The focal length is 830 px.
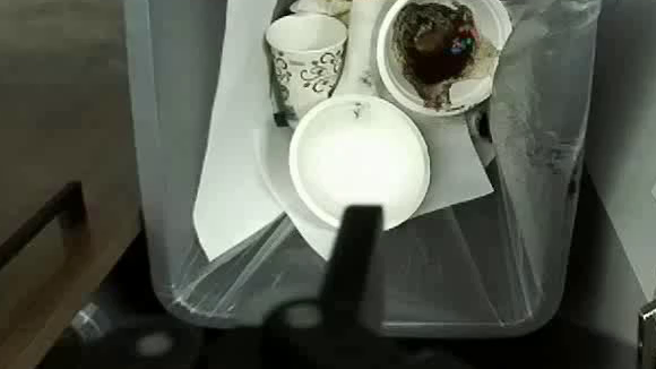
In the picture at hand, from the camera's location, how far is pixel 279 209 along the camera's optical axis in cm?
92.0

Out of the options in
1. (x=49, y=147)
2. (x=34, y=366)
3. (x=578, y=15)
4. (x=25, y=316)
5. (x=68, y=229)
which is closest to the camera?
(x=34, y=366)

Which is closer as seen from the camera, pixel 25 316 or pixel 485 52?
pixel 25 316

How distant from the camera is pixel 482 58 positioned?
3.028 ft

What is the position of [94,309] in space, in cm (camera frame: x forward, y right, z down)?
(70.0, -18.2, 9.9)

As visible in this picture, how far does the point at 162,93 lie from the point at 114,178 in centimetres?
17.7

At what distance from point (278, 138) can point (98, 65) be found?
19.70 inches

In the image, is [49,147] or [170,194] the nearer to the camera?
[170,194]

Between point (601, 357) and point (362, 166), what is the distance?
345 mm

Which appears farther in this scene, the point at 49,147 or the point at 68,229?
the point at 49,147

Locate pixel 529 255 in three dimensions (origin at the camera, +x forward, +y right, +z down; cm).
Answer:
(79.7, 19.8, 7.0)

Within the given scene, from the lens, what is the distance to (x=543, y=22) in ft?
2.384

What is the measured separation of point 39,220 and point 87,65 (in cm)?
66.5

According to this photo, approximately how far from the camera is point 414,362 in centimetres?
9.7

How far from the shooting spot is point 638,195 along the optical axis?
0.711m

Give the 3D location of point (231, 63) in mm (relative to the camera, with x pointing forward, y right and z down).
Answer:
(837, -93, -119)

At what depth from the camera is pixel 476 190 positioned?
0.925m

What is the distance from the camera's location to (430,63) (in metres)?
0.946

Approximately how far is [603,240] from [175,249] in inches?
15.96

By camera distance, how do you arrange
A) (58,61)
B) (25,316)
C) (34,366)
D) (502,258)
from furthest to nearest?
(58,61)
(502,258)
(25,316)
(34,366)

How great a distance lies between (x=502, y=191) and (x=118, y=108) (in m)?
0.560

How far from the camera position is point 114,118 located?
1102 mm

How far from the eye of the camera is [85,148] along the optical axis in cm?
100.0
